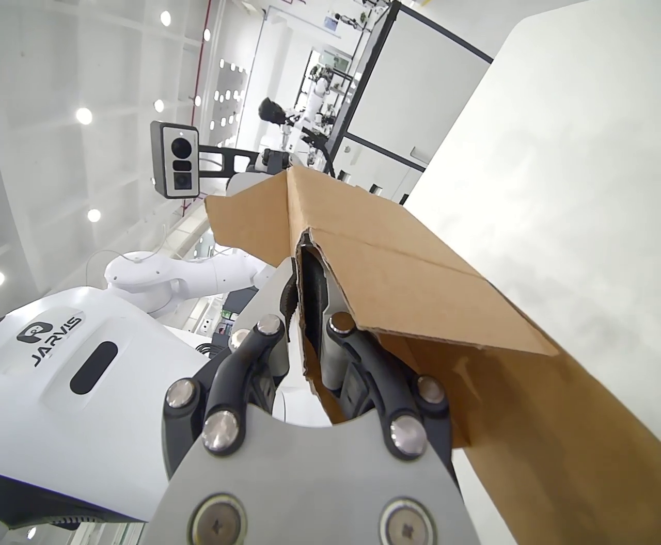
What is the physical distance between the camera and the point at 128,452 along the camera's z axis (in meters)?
0.27

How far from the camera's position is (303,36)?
523.1cm

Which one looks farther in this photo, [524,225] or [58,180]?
[58,180]

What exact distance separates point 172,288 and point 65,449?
1.177ft

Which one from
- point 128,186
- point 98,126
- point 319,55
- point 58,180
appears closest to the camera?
point 58,180

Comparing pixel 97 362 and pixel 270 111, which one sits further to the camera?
pixel 270 111

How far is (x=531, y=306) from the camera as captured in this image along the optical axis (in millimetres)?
279

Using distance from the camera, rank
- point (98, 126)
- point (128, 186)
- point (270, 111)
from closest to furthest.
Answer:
point (270, 111) → point (98, 126) → point (128, 186)

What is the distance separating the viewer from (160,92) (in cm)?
460.4

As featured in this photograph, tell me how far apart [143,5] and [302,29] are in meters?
3.07

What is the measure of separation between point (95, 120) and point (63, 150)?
2.319ft

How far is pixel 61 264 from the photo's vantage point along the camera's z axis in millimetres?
3611

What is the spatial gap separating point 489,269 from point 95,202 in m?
5.36

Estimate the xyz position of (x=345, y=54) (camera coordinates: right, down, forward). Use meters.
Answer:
(0.685, -4.749, 5.347)

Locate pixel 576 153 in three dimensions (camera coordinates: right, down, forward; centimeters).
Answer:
(32.2, -13.8, 27.2)

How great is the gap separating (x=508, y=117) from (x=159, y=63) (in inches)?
242.05

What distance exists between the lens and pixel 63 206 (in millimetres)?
3431

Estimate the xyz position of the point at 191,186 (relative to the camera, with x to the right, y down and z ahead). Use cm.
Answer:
(-12.5, -8.0, 24.9)

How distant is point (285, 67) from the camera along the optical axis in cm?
558.2

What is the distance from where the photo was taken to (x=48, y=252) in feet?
11.10

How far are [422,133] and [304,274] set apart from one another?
0.90 m

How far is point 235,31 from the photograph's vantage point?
5279 millimetres

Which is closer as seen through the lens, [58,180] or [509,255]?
[509,255]
